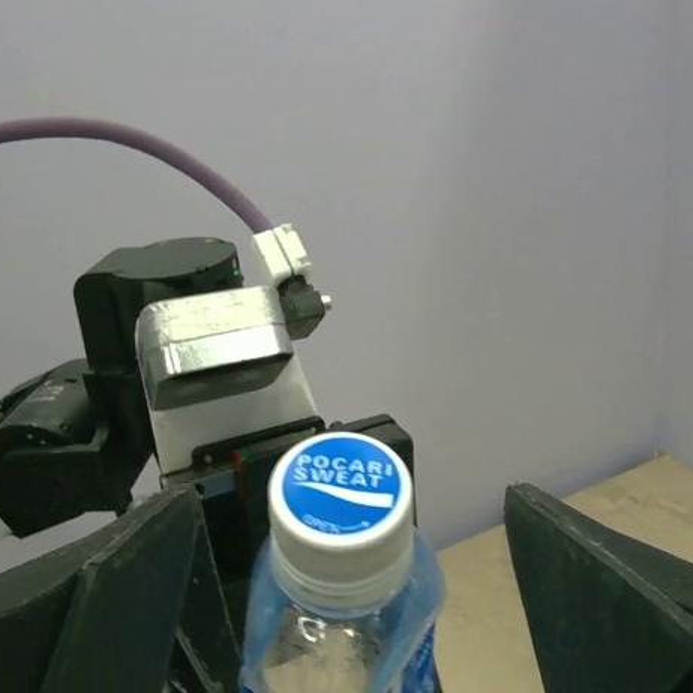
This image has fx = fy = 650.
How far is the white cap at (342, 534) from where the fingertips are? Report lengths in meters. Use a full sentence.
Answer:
Distance from the claw tips to the white cap at (342, 534) is estimated at 0.015m.
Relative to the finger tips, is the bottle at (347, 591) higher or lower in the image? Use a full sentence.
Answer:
The bottle at (347, 591) is lower in the image.
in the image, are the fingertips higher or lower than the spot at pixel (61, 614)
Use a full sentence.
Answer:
The fingertips are higher in the image.
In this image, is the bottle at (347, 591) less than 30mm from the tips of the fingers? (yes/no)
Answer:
yes
